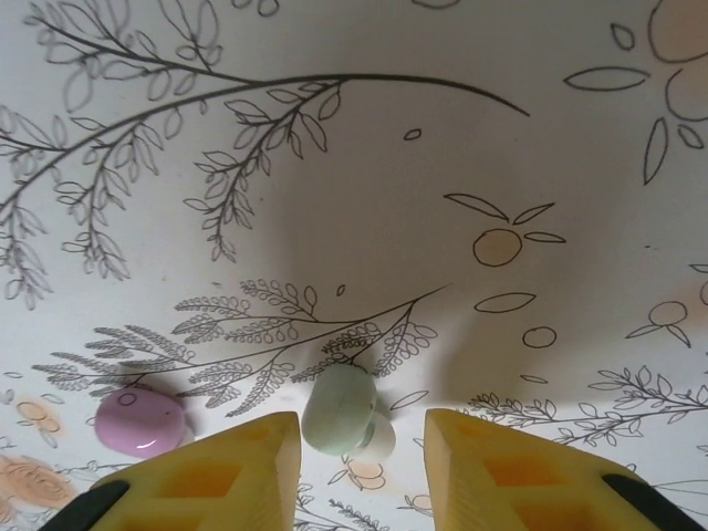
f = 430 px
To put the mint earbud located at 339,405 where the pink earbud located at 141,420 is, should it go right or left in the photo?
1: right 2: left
2

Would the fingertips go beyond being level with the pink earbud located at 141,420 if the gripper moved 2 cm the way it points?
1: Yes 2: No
1

